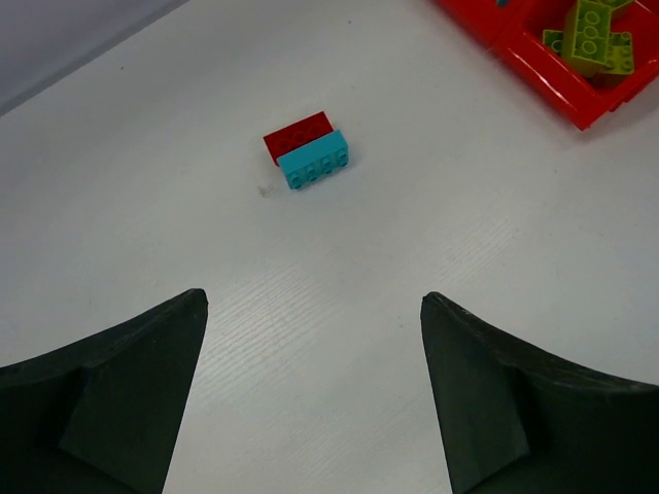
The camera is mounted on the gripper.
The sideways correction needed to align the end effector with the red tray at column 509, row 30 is 0.172 m to the right.
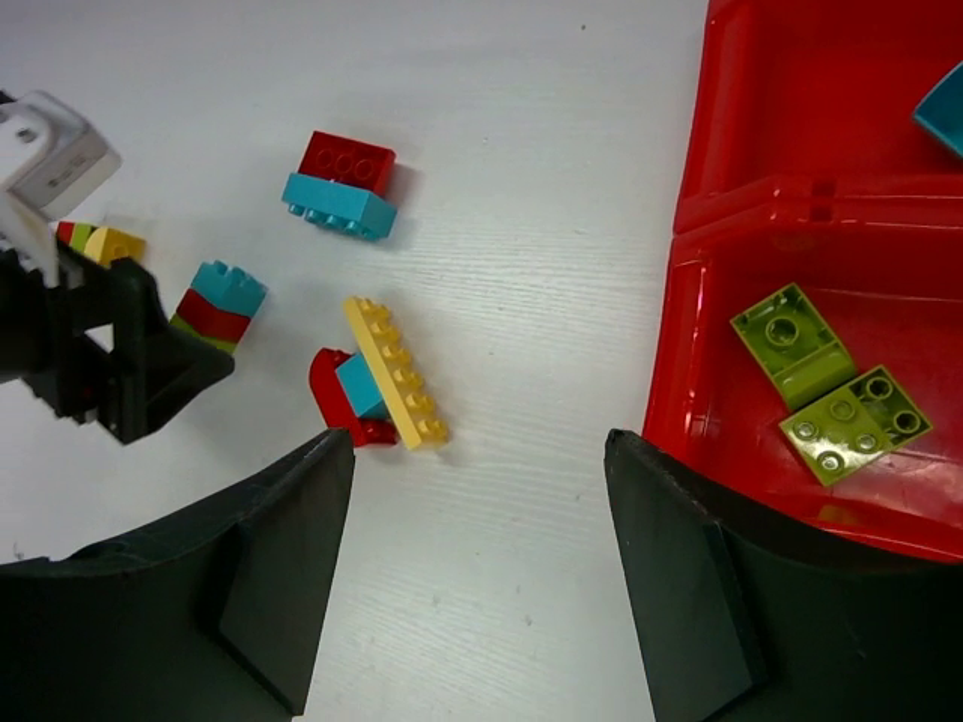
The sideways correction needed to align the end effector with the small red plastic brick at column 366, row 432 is 0.060 m to the left.
